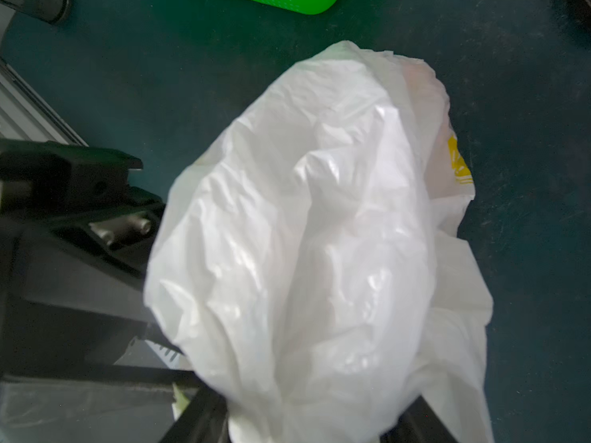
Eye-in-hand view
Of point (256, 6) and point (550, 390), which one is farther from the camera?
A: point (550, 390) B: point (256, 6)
B
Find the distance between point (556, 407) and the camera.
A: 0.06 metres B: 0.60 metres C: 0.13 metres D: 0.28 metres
D
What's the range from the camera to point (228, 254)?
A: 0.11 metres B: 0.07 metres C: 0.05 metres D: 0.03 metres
B
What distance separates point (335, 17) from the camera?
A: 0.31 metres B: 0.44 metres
A
